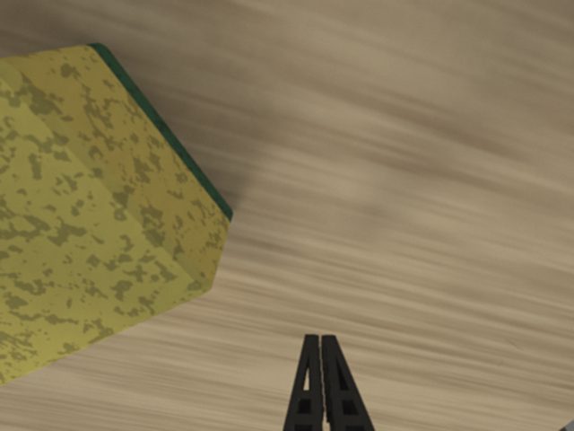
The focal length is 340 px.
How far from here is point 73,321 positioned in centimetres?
9.3

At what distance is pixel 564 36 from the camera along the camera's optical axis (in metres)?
0.090

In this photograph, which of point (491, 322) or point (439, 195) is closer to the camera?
point (439, 195)

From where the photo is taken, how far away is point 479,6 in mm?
87

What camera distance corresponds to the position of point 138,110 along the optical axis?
0.302 feet

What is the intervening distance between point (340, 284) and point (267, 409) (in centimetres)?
9.8

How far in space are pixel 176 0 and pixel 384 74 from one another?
0.059 m

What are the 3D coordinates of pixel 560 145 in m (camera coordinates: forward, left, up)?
(0.105, -0.086, 0.022)

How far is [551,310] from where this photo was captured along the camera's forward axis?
14.3 centimetres

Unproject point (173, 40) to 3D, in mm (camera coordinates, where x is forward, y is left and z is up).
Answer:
(92, 31, 48)

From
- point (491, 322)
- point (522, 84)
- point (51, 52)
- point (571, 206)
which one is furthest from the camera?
point (491, 322)

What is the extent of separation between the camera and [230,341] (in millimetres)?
156

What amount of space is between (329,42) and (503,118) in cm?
5.7

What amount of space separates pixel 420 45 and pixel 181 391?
188 millimetres

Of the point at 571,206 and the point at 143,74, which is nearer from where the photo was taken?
the point at 143,74

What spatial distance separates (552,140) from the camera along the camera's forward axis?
0.105 meters

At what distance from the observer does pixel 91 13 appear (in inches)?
3.50
